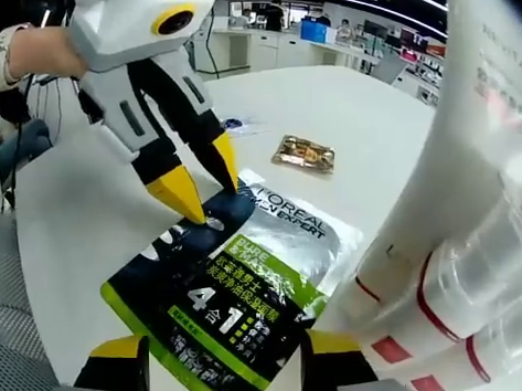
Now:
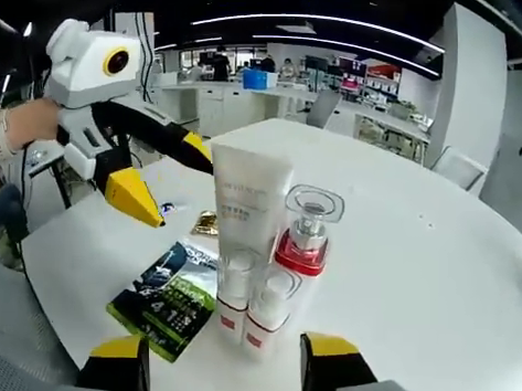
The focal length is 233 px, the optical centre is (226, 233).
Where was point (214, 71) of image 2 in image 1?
[267, 22]
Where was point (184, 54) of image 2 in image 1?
[234, 4]
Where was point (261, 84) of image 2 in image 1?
[319, 37]
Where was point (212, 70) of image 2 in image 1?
[264, 20]
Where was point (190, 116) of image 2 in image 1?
[240, 63]
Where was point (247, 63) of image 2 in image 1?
[302, 19]
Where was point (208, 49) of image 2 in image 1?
[260, 1]
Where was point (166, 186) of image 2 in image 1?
[227, 103]
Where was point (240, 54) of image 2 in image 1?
[293, 10]
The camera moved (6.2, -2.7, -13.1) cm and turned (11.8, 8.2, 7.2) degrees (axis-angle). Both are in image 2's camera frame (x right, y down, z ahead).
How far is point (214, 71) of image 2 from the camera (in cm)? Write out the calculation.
In image 1: (267, 22)
Lens distortion: too large to triangulate
Depth ≈ 353.4 cm
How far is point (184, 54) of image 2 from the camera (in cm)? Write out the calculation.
In image 1: (234, 4)
Lens distortion: too large to triangulate
Depth ≈ 445.9 cm
